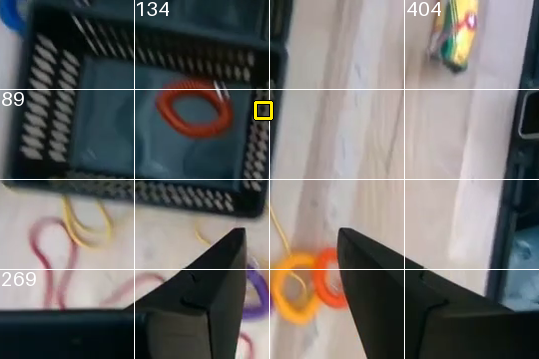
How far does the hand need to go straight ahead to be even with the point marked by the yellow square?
5.2 in
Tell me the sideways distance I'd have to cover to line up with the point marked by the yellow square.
0.3 in to the left
